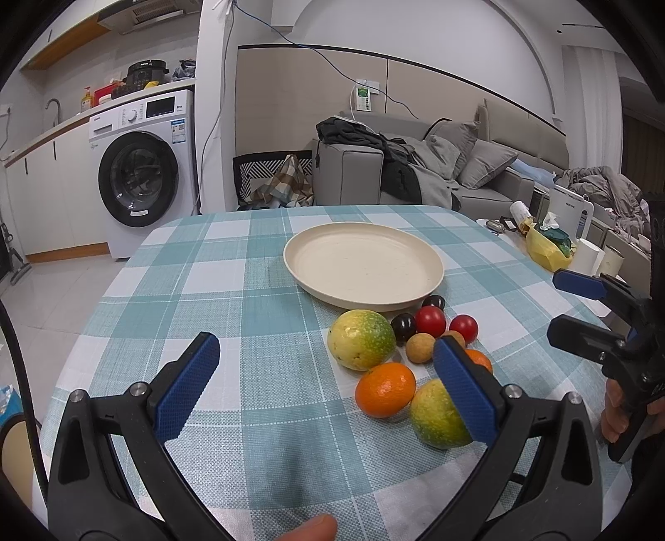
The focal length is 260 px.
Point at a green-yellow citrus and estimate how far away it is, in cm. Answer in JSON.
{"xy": [360, 339], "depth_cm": 16.9}
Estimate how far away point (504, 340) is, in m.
0.210
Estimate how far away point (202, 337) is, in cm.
9.8
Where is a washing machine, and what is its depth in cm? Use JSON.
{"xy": [144, 183], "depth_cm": 109.7}
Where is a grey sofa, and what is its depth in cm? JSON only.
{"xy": [485, 203], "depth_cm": 118.3}
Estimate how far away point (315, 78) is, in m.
1.342
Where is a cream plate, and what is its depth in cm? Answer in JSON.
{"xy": [364, 262], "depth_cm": 33.1}
